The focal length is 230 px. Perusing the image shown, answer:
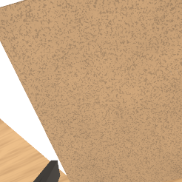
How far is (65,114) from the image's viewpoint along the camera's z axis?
0.246 m

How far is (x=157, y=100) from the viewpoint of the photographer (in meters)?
0.223

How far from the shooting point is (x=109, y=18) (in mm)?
204

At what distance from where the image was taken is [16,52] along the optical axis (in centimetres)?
23.0

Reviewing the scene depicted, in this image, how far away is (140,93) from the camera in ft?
0.732

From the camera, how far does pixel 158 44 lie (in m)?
0.204

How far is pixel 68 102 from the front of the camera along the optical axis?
9.44 inches

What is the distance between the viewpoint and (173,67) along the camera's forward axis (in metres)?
0.208
